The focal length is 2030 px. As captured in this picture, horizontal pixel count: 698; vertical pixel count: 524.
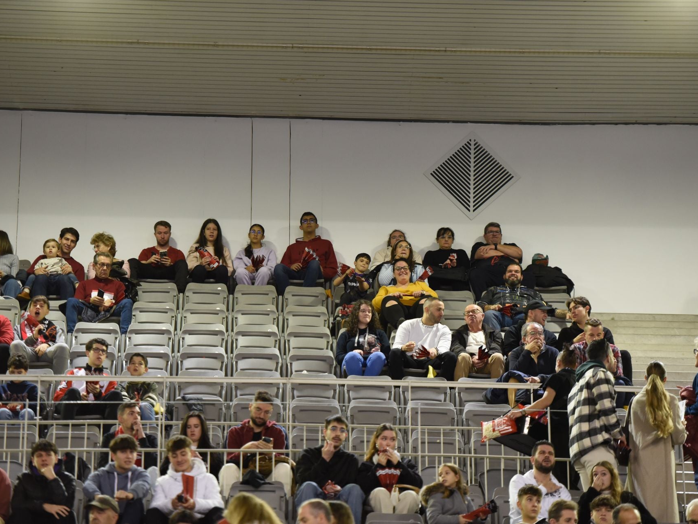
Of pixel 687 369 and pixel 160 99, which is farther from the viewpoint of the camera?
pixel 160 99

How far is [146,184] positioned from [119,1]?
4.51 meters

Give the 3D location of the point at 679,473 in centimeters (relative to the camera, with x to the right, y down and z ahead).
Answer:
(276, 176, 1695)

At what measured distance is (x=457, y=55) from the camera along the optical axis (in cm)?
2401

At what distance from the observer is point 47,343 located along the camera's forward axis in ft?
60.3

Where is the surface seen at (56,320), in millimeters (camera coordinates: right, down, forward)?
(-2954, 588, 20530)

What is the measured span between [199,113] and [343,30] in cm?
410

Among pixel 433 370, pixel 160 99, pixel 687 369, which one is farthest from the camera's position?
pixel 160 99

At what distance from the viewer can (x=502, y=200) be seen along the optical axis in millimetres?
26820

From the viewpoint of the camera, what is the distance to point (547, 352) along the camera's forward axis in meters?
17.5

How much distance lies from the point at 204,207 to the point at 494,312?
20.7 feet

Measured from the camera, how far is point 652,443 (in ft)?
46.0

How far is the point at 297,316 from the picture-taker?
72.2ft

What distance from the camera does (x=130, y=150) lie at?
26511mm

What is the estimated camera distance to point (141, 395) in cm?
1630

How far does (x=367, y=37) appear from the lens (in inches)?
921

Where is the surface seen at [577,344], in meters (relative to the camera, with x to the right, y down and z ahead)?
(1.90, 0.68, 16.88)

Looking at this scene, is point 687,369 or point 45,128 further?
point 45,128

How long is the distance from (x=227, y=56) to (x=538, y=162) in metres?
5.02

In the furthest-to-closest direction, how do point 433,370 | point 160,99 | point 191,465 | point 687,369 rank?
1. point 160,99
2. point 687,369
3. point 433,370
4. point 191,465

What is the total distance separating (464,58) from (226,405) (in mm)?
7745

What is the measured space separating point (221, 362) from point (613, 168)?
30.3ft

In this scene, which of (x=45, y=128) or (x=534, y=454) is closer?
(x=534, y=454)
